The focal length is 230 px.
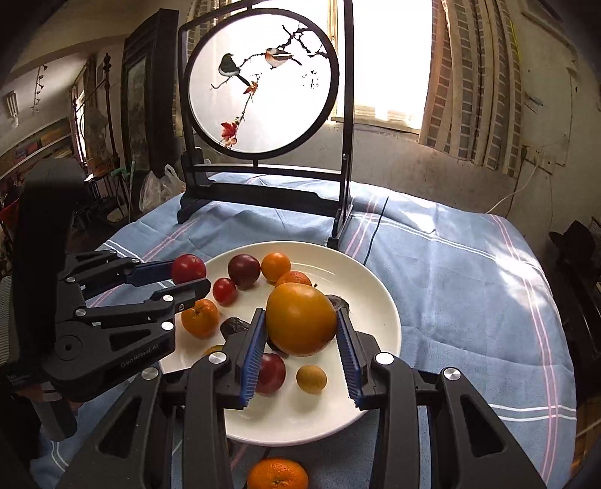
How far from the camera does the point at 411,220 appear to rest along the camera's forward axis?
1.451ft

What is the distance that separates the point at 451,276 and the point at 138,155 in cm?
191.2

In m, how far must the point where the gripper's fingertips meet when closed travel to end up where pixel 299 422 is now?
0.106

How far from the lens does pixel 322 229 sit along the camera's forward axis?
41.8cm

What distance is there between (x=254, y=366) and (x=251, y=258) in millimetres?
207

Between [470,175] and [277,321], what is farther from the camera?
[470,175]

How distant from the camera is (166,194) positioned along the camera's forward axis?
3.622 ft

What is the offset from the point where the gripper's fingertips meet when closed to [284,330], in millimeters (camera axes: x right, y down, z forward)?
(-9, -1, -22)

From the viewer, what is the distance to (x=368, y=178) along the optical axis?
3.296 ft

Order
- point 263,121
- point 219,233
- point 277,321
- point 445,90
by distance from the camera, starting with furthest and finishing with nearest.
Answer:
point 445,90 > point 219,233 > point 263,121 > point 277,321

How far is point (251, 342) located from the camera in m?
0.090

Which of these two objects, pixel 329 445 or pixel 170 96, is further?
pixel 170 96

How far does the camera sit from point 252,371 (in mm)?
81

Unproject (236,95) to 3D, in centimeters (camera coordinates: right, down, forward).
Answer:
(-11.5, -28.4, 32.6)

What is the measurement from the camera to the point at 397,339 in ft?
0.647

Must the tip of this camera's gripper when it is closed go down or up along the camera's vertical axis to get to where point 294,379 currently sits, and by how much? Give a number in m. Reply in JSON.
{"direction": "down", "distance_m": 0.080}

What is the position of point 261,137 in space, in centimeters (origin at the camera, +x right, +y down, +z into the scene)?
(-7.2, -21.0, 36.7)

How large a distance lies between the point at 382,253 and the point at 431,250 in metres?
0.098

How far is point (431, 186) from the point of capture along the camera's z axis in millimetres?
889

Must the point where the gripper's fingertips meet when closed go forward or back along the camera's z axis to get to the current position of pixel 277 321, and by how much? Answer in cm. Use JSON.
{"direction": "back", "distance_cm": 2.0}

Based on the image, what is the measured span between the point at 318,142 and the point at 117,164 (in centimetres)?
186.0

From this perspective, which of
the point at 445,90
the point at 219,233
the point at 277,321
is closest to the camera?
the point at 277,321

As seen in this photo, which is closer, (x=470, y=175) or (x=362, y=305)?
(x=362, y=305)

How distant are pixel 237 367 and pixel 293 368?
0.490 feet

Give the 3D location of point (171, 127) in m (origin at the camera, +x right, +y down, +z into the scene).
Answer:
(-0.874, -0.864, 1.197)

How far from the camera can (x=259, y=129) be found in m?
0.360

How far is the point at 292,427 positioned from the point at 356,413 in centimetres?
5.3
